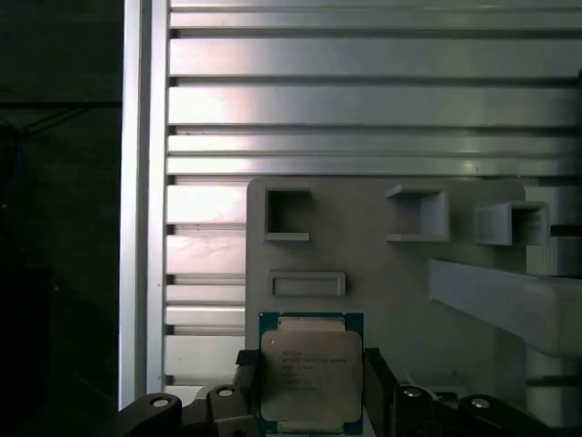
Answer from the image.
The depth of the surface at column 567, row 63 exceeds that of the cpu at column 313, row 373 by 13.8 centimeters.
The surface at column 354, row 345 is at a depth of 15.1 centimeters.
From where the picture was taken, the surface at column 91, row 133 is about 115.7 centimeters away.
The surface at column 64, row 109 is at a depth of 104.0 centimeters.
The estimated depth of the surface at column 145, row 107 from the camera is 29.2 centimeters.
In camera coordinates, the surface at column 176, row 260 has a depth of 28.8 centimeters.
In this image, the depth of the surface at column 578, row 301 is roughly 13.9 centimeters.
In the real scene, the surface at column 567, row 63 and the cpu at column 313, row 373 are separated by 31.9 centimeters, point to point.
